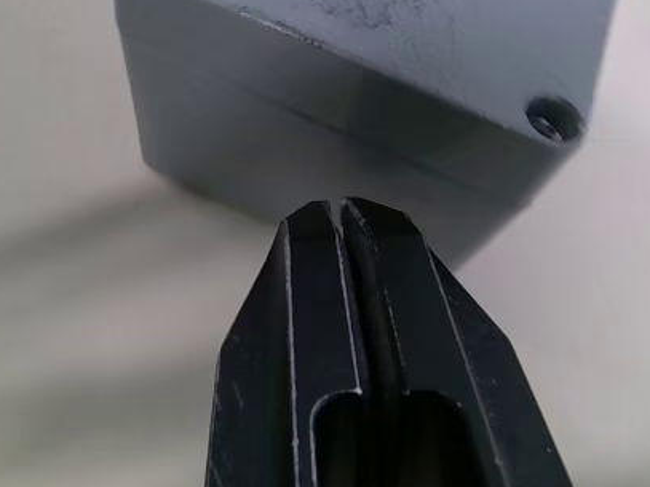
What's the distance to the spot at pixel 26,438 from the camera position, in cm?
10.6 cm

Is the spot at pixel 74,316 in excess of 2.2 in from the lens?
yes

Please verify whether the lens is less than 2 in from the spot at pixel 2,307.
no

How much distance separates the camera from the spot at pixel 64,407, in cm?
10.9 cm

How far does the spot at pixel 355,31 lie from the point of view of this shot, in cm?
8.5 cm

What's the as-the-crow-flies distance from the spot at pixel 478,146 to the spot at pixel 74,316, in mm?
79 mm

